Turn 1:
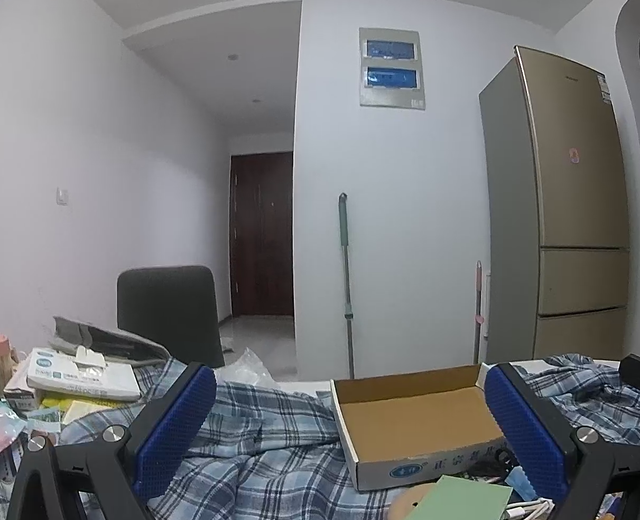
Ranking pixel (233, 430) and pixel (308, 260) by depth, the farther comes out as pixel (308, 260).
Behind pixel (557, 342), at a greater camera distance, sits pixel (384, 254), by 53 cm.
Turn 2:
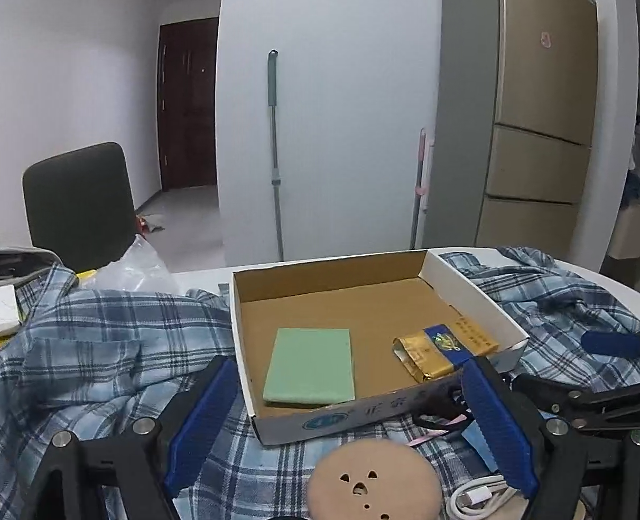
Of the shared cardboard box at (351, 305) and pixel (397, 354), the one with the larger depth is the shared cardboard box at (351, 305).
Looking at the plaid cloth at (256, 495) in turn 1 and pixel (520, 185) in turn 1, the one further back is pixel (520, 185) in turn 1.
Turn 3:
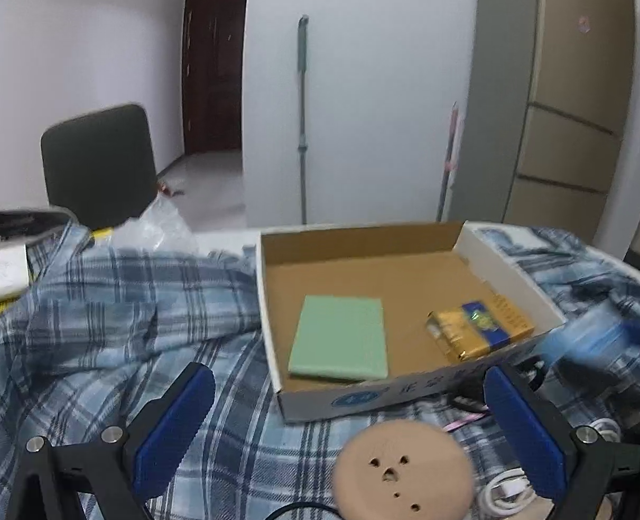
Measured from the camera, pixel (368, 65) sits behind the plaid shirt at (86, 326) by 93 cm.
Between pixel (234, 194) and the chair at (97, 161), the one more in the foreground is the chair at (97, 161).
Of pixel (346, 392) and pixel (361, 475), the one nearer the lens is pixel (361, 475).
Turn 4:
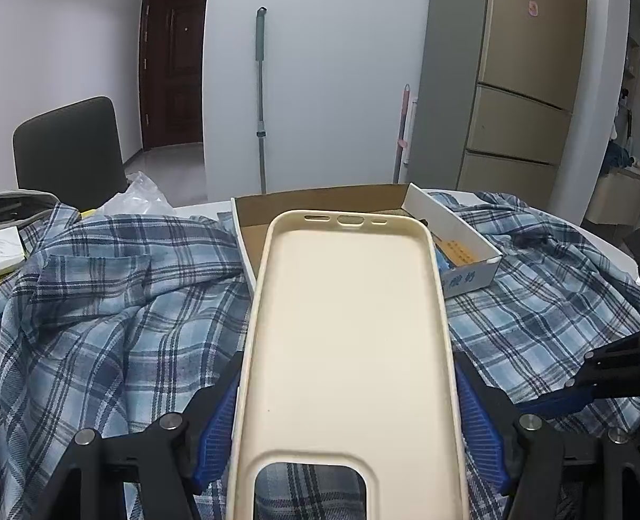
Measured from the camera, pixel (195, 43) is 294 cm away.
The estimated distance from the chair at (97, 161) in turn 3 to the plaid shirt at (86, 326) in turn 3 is 77 cm.
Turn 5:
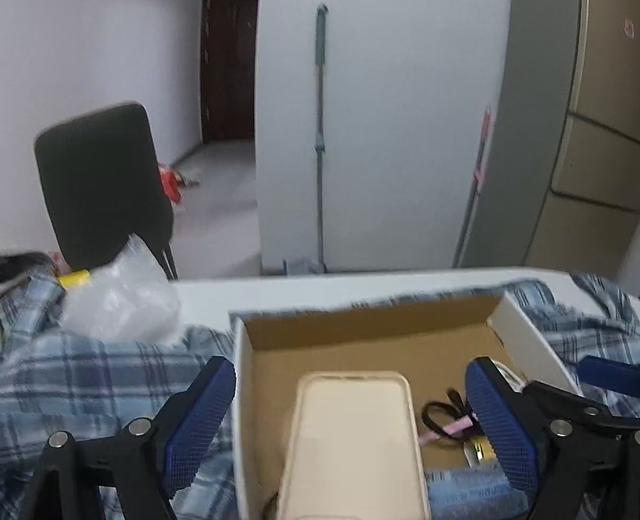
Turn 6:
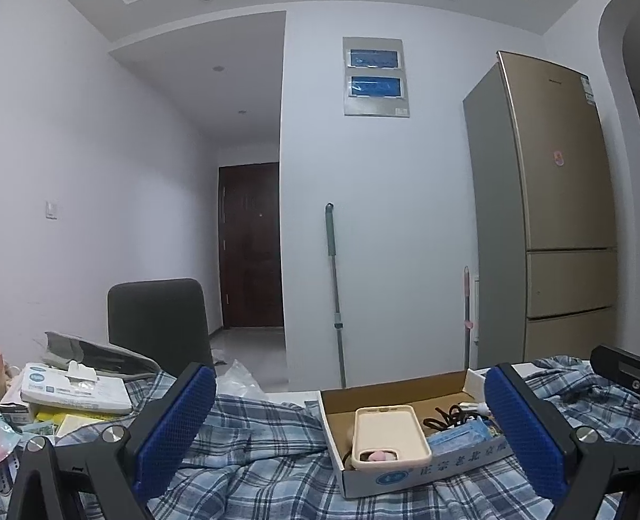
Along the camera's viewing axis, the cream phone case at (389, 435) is 31 cm out.
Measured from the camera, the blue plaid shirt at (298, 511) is 22 cm away.
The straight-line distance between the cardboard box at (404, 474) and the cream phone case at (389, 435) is 6 cm.
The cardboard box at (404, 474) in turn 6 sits 25 cm from the camera.
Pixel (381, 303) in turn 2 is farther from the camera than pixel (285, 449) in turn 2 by 16 cm.
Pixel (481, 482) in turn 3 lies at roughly 14 cm from the camera.
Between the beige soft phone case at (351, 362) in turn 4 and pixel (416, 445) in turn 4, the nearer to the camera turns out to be pixel (416, 445) in turn 4.
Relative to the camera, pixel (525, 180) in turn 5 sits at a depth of 93 cm.
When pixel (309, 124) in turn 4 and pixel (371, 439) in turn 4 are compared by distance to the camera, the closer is pixel (371, 439) in turn 4.
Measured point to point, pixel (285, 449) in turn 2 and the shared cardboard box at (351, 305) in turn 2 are 18 cm apart.
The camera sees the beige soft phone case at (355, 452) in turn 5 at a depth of 16 cm.
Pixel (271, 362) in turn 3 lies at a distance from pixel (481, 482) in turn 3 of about 15 cm.
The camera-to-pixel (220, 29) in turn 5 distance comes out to 293 cm.
